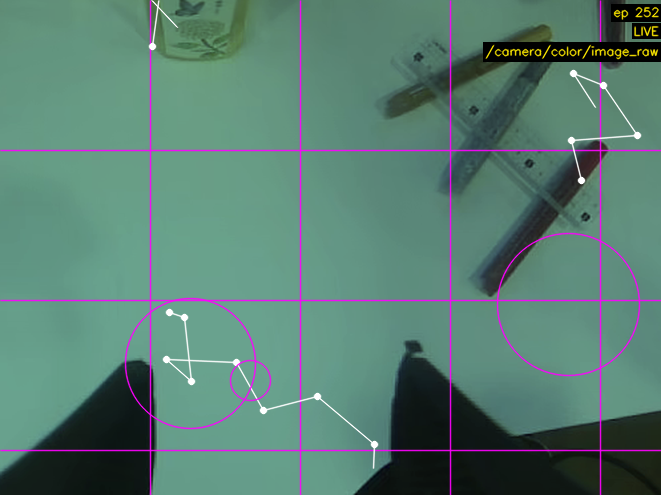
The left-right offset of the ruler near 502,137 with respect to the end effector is 15.7 cm to the right.
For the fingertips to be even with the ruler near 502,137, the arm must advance 33.8 cm.
